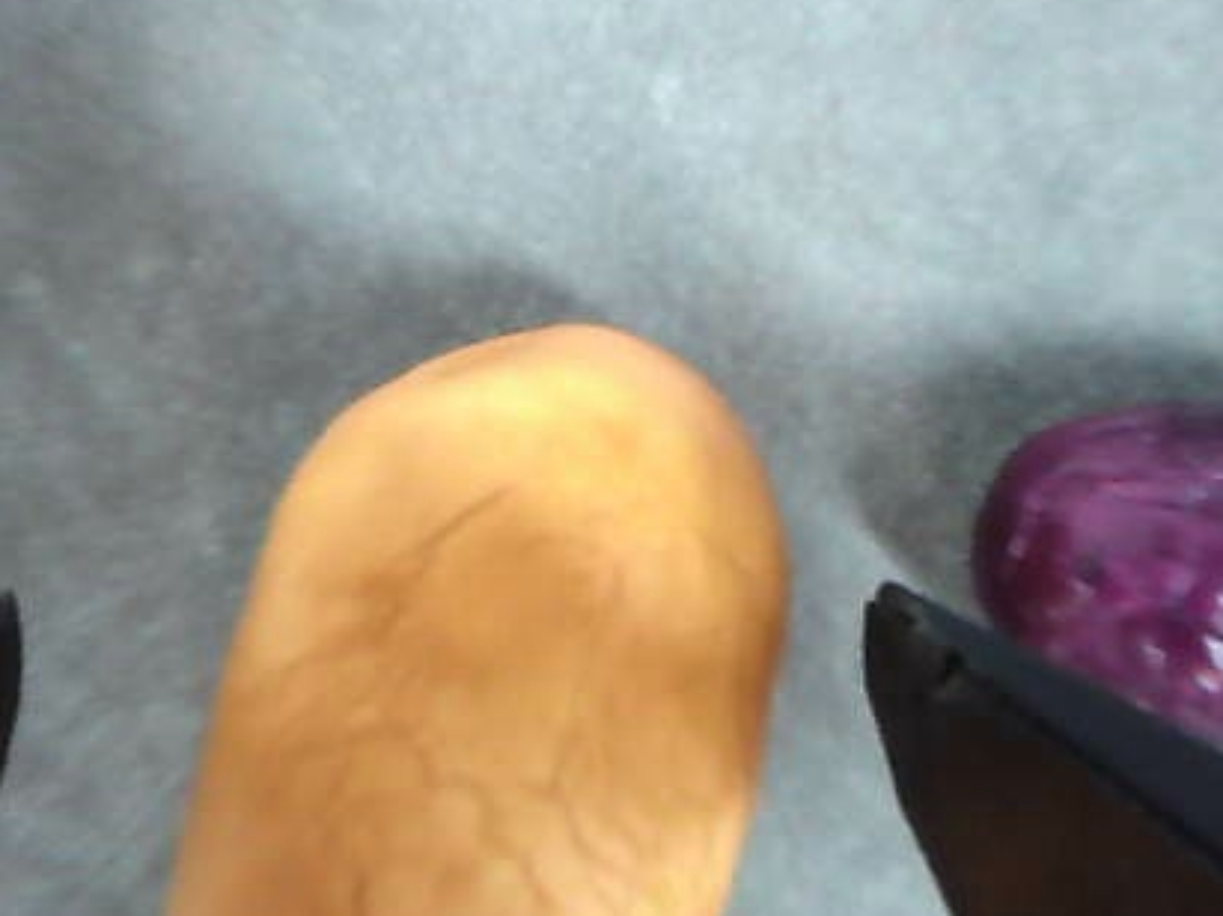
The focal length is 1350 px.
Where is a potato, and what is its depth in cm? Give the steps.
Location: (483, 718)
Edges: (229, 660), (756, 785)
Size in pixels = √((756 − 229)² + (785 − 660)²) = 542 px
Actual size ≈ 5.4 cm
Depth = focal length × actual size / size in pixels = 1350 × 5.4 / 542 = 13.5 cm
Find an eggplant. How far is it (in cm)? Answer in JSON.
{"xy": [1191, 572], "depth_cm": 14.4}
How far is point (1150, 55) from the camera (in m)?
0.188
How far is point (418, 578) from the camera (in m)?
0.127
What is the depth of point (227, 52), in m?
0.195
